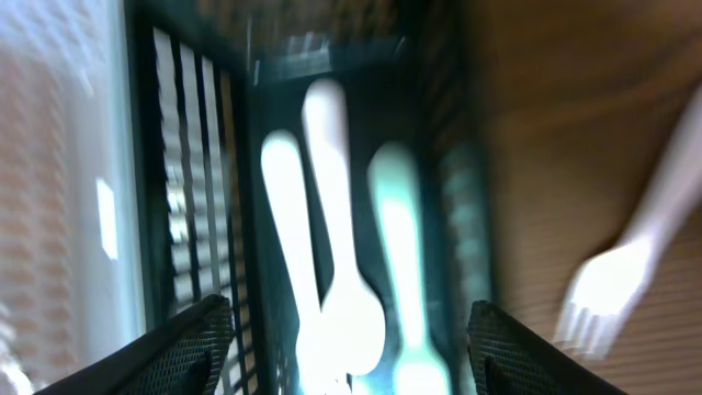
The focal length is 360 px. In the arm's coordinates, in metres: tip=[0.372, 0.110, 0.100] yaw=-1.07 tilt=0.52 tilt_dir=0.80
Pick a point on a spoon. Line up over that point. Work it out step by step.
Spoon: at (352, 307)
Going straight down, the gripper lands at: (378, 272)
Error right in the image ≈ -0.014 m
Error up in the image ≈ -0.020 m
Image right, in the arm's axes = (cos(yaw), sin(yaw)) = (cos(-1.07), sin(-1.07)) = (0.480, -0.877)
Image up, in the arm's axes = (-sin(yaw), cos(yaw)) = (0.877, 0.480)
Move = error right · image right + error up · image up = -0.014 · (0.480, -0.877) + (-0.020) · (0.877, 0.480) = (-0.024, 0.003) m
New position = tip + move = (0.372, 0.110) + (-0.024, 0.003) = (0.348, 0.113) m
Length of the move = √((-0.024)² + 0.003²) = 0.024 m
Lined up before the move (within 0.02 m)? 0.024 ≥ 0.02, so no
